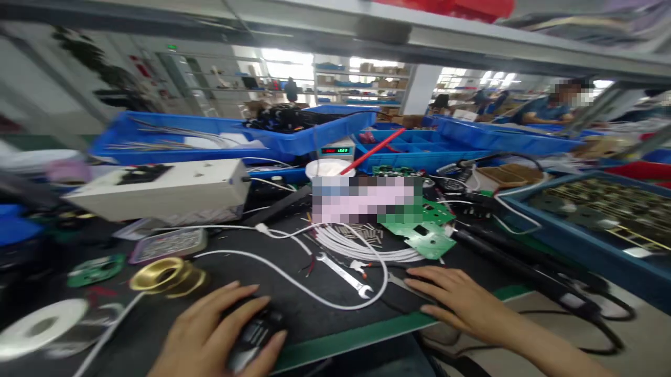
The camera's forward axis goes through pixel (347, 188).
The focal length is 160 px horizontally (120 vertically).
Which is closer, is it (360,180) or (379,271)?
(379,271)

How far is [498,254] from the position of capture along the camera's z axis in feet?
1.02

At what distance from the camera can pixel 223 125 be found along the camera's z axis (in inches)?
23.10

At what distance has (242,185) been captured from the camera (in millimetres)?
333

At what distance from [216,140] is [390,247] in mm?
718

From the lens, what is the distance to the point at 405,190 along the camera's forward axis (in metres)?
0.36

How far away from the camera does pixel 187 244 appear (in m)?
0.31

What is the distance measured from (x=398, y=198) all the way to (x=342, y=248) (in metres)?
0.18

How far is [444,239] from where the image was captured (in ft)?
1.04

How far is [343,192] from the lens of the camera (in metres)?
0.54

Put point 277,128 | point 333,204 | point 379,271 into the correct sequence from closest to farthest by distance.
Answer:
1. point 379,271
2. point 333,204
3. point 277,128

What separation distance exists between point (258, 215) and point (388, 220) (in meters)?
0.28

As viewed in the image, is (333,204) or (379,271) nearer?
(379,271)

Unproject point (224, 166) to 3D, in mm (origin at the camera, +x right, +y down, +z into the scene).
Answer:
(-242, -56, 320)

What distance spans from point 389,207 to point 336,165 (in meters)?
0.23

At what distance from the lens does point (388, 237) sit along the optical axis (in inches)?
13.93

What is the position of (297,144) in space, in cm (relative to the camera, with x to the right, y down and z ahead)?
(-12.9, -14.9, 42.4)

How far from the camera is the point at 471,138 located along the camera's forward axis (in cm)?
59.1

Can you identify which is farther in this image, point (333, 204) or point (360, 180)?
point (360, 180)

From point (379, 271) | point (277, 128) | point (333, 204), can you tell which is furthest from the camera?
point (277, 128)

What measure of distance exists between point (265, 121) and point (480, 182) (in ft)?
2.31

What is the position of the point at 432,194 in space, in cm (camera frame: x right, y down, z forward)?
(26.9, 2.8, 51.7)

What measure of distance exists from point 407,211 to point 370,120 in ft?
1.50
